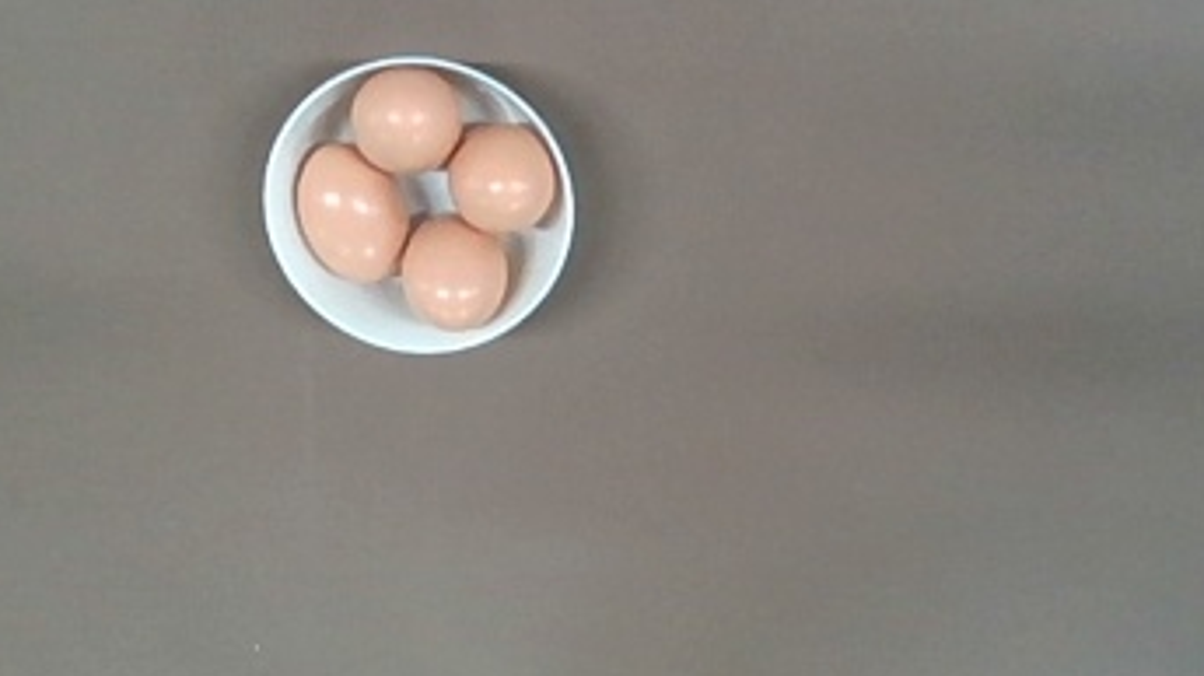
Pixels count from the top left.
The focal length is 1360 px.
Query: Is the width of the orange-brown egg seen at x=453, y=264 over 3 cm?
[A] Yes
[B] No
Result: A
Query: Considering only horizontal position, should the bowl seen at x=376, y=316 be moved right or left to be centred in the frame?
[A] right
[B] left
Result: A
